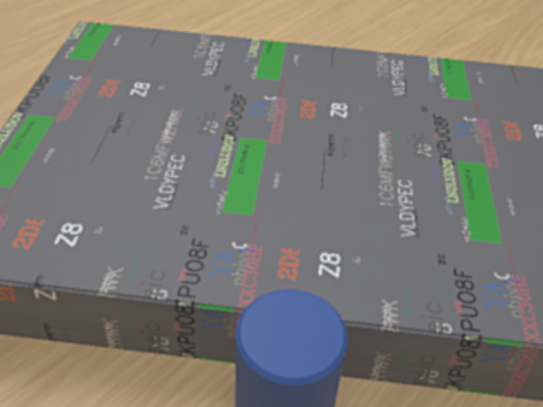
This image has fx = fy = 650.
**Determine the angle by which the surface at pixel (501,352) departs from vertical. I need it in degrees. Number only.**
0

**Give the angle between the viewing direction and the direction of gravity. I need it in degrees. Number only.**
46

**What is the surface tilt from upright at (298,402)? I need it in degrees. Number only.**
0

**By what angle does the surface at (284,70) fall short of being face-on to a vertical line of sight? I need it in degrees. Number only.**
0

